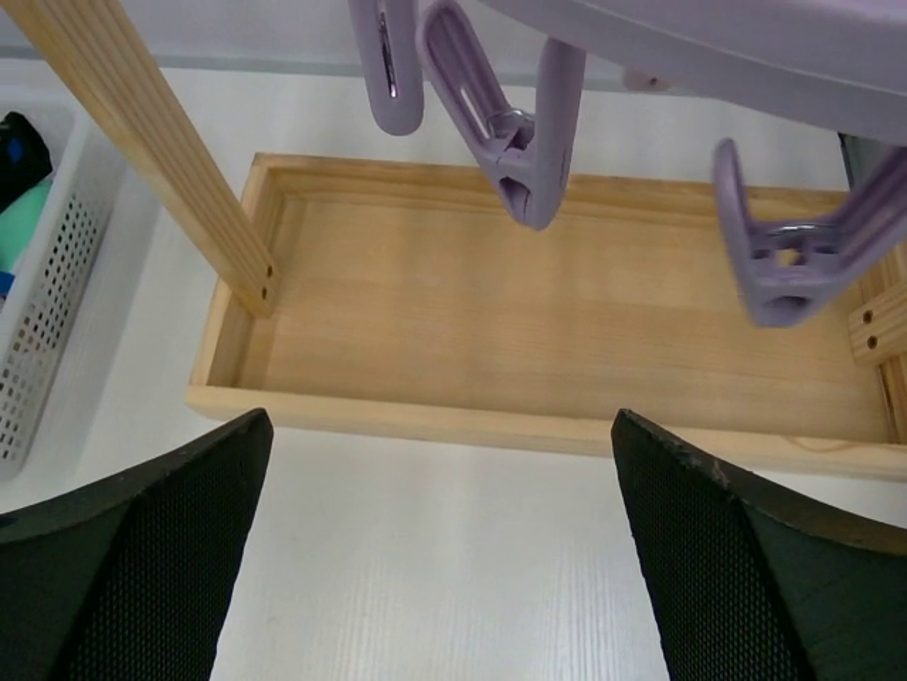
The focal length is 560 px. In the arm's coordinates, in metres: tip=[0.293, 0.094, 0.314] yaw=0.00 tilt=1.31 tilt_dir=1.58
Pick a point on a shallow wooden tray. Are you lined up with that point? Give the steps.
Shallow wooden tray: at (432, 319)
Going straight down, the gripper lands at: (455, 540)
Gap right in the picture ≈ -0.020 m
Gap up in the picture ≈ 0.182 m
Picture right, in the arm's axes = (cos(yaw), sin(yaw)) = (cos(0.00), sin(0.00)) = (1.000, 0.000)
Picture up, in the arm's axes = (-sin(yaw), cos(yaw)) = (0.000, 1.000)
Move = gap right × picture right + gap up × picture up = -0.020 × (1.000, 0.000) + 0.182 × (0.000, 1.000) = (-0.020, 0.182) m
New position = tip + move = (0.293, 0.094) + (-0.020, 0.182) = (0.273, 0.276) m
Distance to move = √((-0.020)² + 0.182²) = 0.183 m
Lined up (within 0.02 m)? 0.183 ≥ 0.02, so no
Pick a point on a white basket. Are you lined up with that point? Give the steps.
White basket: at (51, 277)
Going straight down, the gripper lands at: (455, 540)
Gap right in the picture ≈ -0.322 m
Gap up in the picture ≈ 0.190 m
Picture right, in the arm's axes = (cos(yaw), sin(yaw)) = (cos(0.00), sin(0.00)) = (1.000, 0.000)
Picture up, in the arm's axes = (-sin(yaw), cos(yaw)) = (0.000, 1.000)
Move = gap right × picture right + gap up × picture up = -0.322 × (1.000, 0.000) + 0.190 × (0.000, 1.000) = (-0.322, 0.190) m
New position = tip + move = (0.293, 0.094) + (-0.322, 0.190) = (-0.029, 0.284) m
Distance to move = √((-0.322)² + 0.190²) = 0.374 m
Lined up (within 0.02 m)? 0.374 ≥ 0.02, so no
